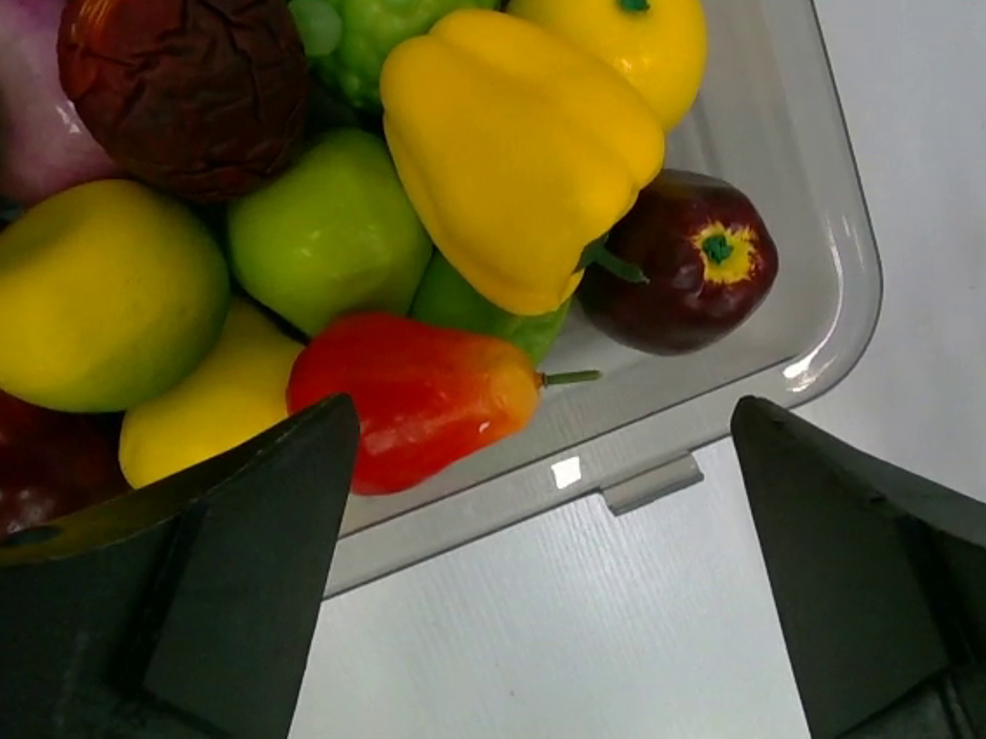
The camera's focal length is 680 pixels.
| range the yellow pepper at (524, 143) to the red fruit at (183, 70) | 0.090 meters |
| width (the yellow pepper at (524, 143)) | 0.085 meters |
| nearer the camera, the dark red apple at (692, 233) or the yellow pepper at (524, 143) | the yellow pepper |
